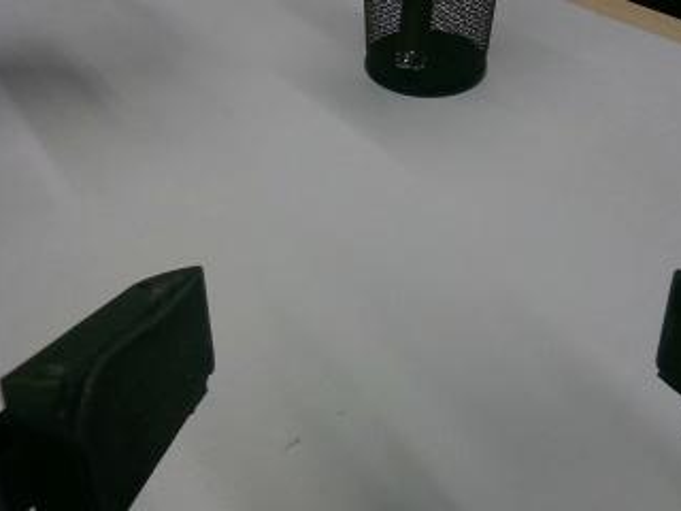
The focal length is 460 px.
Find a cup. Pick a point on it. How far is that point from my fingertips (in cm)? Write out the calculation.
Where the fingertips would meet: pixel (431, 290), depth ≈ 11.2 cm
Cup: pixel (428, 39), depth ≈ 26.5 cm
Forward = object depth − fingertip depth = 26.5 − 11.2 = 15.3 cm
Right of the fingertips ≈ 1.1 cm
Down from the fingertips ≈ -13.3 cm
Straight-line distance = √(forward² + right² + down²) = √(15.3² + 1.1² + (-13.3)²) = 20.3 cm
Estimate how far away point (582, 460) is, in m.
0.15
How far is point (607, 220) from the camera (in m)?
0.22
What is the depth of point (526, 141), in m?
0.26
